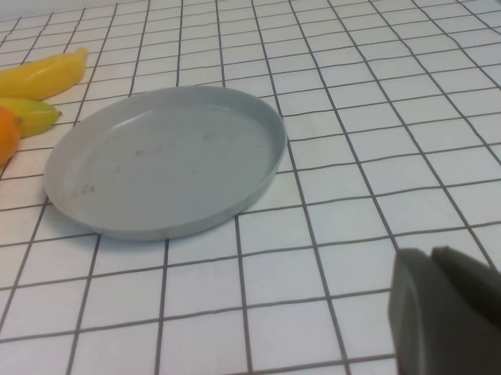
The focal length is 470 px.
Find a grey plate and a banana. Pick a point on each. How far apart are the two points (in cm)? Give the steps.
Grey plate: pixel (164, 164), depth ≈ 38.8 cm
Banana: pixel (39, 80), depth ≈ 48.1 cm
Gap in the image plane ≈ 16.8 cm
Depth gap = 48.1 − 38.8 = 9.3 cm
Straight-line distance = √(gap in the image plane² + depth gap²) = √(16.8² + 9.3²) = 19.2 cm
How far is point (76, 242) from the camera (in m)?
0.334
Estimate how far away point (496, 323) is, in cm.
8.3
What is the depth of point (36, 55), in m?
0.596
